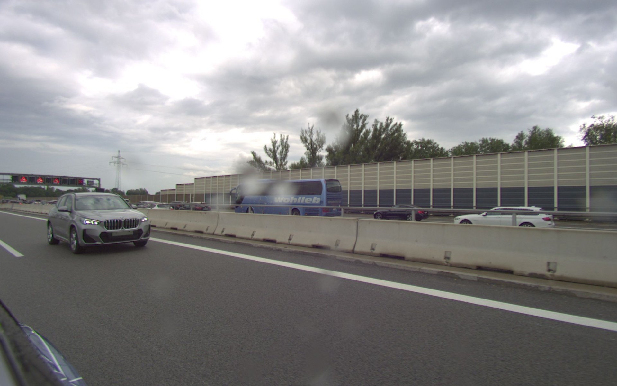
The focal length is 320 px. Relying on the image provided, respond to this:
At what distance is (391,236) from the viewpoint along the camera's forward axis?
725 cm

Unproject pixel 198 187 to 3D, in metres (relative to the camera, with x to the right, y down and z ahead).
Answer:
(-20.28, -0.85, 61.95)

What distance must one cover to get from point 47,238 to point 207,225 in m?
5.06

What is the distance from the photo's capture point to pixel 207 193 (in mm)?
59880

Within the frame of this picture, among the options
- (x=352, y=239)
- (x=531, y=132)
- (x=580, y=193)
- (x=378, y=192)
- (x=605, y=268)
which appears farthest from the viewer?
(x=531, y=132)

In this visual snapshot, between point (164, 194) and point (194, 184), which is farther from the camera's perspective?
point (164, 194)

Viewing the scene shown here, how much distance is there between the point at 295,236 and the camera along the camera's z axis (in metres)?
9.11

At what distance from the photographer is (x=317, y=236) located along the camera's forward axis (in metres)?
8.66

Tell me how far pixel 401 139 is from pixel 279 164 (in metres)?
27.4

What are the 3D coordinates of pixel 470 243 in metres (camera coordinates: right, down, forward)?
(3.23, 0.98, 6.20)

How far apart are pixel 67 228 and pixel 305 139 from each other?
175 ft

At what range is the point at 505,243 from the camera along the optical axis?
5.83 metres

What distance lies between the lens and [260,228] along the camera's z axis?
33.5 feet

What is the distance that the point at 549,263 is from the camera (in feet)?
17.4

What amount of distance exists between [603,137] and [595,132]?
193 cm

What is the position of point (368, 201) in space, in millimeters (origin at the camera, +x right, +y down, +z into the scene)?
(7588, 1083, 37426)

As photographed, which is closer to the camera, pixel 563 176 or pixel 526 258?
pixel 526 258

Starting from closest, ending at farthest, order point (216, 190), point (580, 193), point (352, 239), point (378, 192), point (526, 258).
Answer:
point (526, 258) < point (352, 239) < point (580, 193) < point (378, 192) < point (216, 190)

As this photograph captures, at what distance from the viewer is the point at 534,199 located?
1066 inches

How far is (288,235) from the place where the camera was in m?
9.36

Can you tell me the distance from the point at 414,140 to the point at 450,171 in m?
33.8

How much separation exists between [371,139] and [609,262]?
227ft

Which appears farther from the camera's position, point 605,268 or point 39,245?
point 39,245
